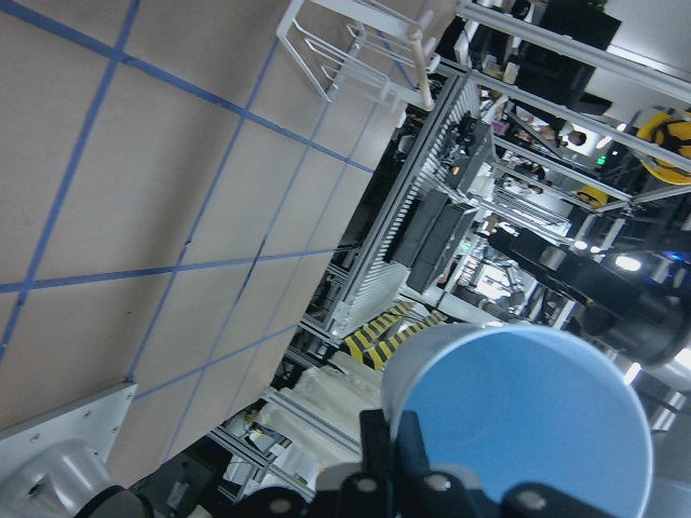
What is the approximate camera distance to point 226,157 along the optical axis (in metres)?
0.692

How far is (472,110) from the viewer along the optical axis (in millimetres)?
2214

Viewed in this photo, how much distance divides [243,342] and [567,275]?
81.4 centimetres

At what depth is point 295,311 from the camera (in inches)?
53.45

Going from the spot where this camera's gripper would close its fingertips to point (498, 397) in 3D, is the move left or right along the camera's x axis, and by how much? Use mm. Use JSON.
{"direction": "right", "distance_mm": 50}

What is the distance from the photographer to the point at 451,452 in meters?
0.211

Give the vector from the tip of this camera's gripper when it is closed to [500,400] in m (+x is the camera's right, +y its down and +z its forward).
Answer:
(0.051, 0.001, 0.050)

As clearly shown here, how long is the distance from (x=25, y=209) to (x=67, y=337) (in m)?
0.195

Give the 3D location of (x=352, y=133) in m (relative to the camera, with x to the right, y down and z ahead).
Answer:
(0.009, -0.276, 1.080)

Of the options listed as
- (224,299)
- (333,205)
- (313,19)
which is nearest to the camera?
(313,19)

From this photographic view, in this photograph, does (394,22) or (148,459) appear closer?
(394,22)

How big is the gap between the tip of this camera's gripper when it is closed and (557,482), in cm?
7.5

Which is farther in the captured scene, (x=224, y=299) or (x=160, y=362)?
(x=224, y=299)

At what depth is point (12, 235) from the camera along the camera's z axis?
1.470 ft

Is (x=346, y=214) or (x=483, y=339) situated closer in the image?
(x=483, y=339)

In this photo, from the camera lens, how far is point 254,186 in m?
0.806

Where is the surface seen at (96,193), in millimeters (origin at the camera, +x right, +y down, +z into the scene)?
(-258, -69, 513)

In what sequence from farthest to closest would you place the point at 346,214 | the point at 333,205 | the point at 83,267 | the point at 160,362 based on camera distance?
the point at 346,214 → the point at 333,205 → the point at 160,362 → the point at 83,267

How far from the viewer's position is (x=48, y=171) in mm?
448

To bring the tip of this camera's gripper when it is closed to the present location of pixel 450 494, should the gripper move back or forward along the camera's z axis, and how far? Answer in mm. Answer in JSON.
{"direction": "back", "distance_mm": 51}

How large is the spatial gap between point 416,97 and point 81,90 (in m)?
0.515

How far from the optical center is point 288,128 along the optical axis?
32.11 inches

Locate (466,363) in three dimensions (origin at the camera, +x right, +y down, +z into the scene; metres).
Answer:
(0.050, 0.043, 0.210)

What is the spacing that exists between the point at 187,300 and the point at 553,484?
0.692 meters

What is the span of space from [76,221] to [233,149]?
0.834 ft

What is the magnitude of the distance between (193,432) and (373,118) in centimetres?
81.2

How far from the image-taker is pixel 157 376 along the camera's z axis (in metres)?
0.830
